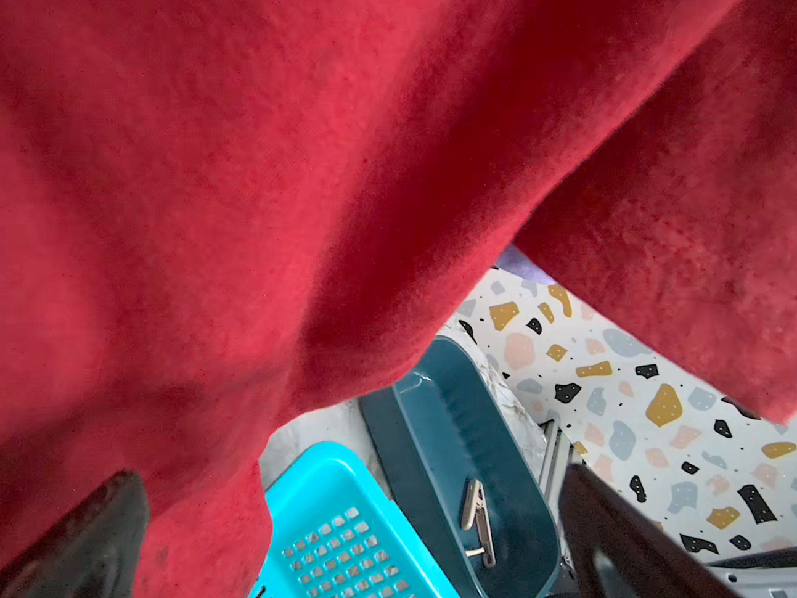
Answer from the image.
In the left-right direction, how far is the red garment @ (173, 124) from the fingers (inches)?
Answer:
1.0 inches left
